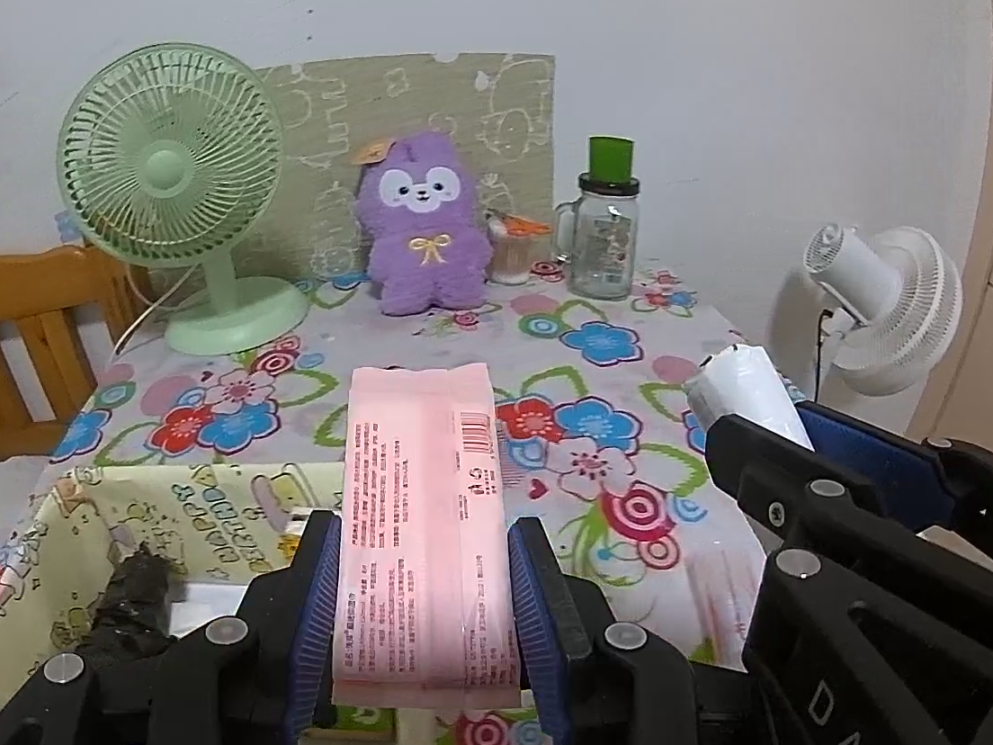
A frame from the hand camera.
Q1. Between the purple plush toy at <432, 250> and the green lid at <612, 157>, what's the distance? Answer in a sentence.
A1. A string stretched from the purple plush toy at <432, 250> to the green lid at <612, 157> would measure 225 mm.

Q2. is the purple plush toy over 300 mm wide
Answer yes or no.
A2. No.

